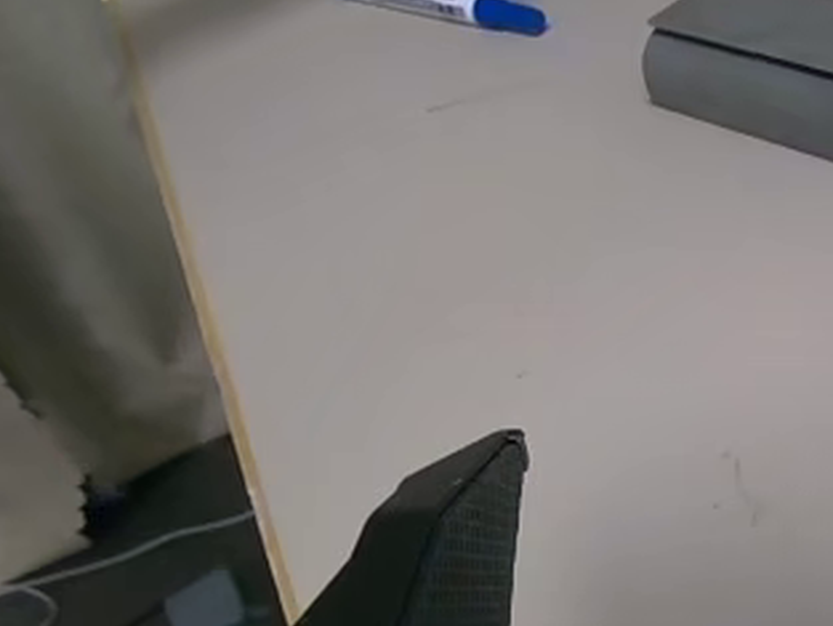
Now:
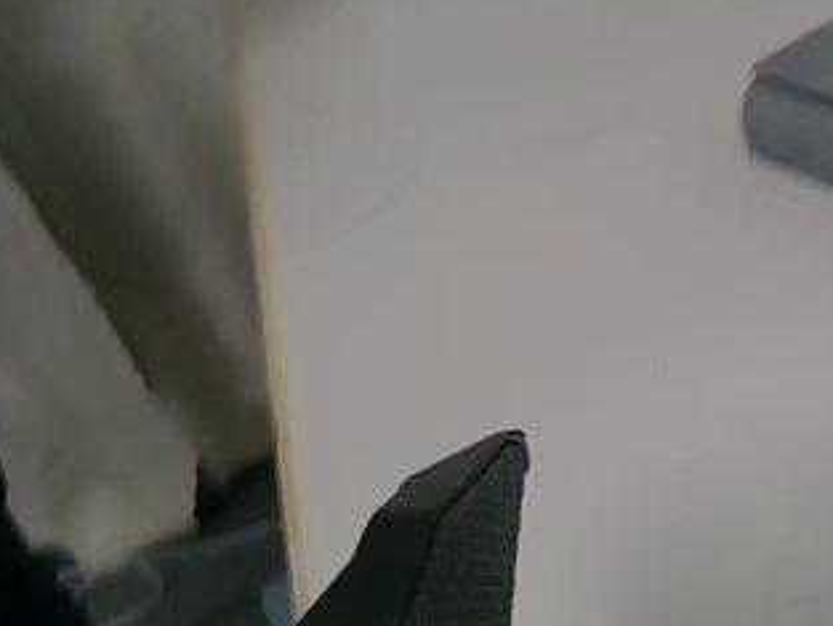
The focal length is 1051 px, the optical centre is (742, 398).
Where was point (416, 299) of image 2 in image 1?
[345, 255]
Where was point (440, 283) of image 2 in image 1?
[367, 239]
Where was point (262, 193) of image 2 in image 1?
[172, 167]
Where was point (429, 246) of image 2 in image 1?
[352, 206]
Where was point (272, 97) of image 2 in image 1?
[168, 76]
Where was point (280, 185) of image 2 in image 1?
[190, 158]
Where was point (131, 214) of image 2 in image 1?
out of view
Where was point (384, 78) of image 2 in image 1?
[282, 52]
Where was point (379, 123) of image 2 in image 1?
[283, 95]
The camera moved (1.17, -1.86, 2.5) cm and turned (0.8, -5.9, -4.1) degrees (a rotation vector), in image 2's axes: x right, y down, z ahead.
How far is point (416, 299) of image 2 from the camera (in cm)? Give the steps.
In image 1: (345, 255)
Lens distortion: small
With the camera's turn undone = (345, 255) rotated by (-0.8, 5.9, 4.1) degrees = (475, 251)
Parallax in x = 475 − 416 = 59 px
Pixels from centre = 475 − 742 = -267 px
Depth = (focal length × move right − pixels from centre × move ahead) / parallax = (1051 × 1.17 − (-267) × 2.5) / 59 = (1229.67 − (-667.5)) / 59 = 1897.17 / 59 = 32.2 cm
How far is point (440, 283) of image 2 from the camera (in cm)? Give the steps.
In image 1: (367, 239)
Lens distortion: small
With the camera's turn undone = (367, 239) rotated by (-0.8, 5.9, 4.1) degrees = (497, 237)
Parallax in x = 497 − 440 = 57 px
Pixels from centre = 497 − 742 = -245 px
Depth = (focal length × move right − pixels from centre × move ahead) / parallax = (1051 × 1.17 − (-245) × 2.5) / 57 = (1229.67 − (-612.5)) / 57 = 1842.17 / 57 = 32.3 cm
